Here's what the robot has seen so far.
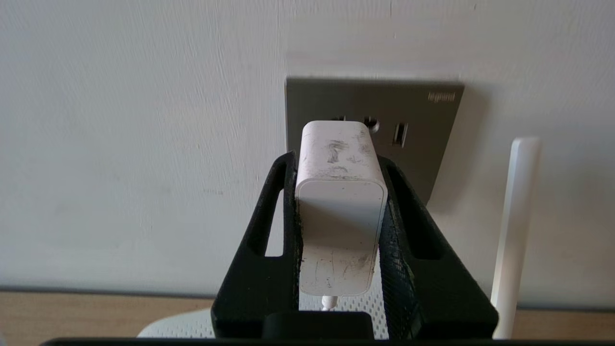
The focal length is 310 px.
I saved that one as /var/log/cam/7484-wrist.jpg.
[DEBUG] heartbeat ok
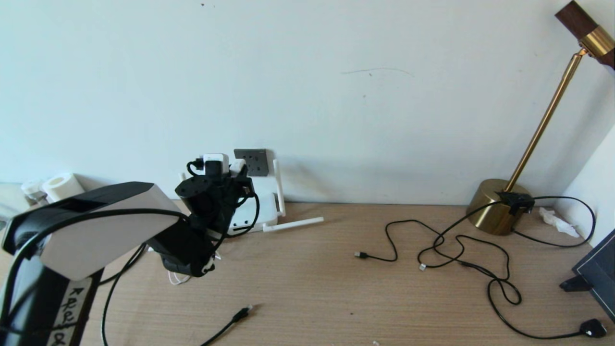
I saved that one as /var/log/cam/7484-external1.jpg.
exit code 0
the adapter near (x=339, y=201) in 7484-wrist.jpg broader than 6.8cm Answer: nope
